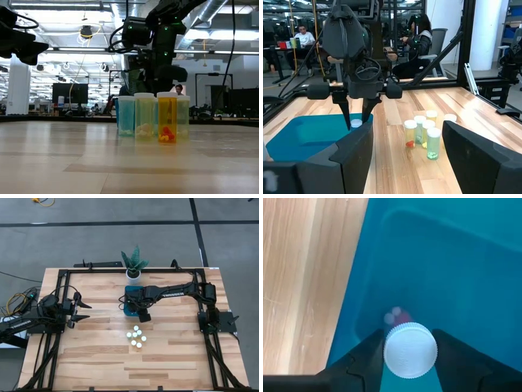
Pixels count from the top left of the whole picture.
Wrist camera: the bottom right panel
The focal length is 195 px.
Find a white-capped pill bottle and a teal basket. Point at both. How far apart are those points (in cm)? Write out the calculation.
White-capped pill bottle: at (410, 350), depth ≈ 9.1 cm
Teal basket: at (461, 284), depth ≈ 15.7 cm
Difference across the image ≈ 6.1 cm
Depth difference = 15.7 − 9.1 = 6.6 cm
Total distance = √(difference across the image² + depth difference²) = √(6.1² + 6.6²) = 9.0 cm
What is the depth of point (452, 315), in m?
0.160
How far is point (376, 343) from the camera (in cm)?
8.4
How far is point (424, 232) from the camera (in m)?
0.145
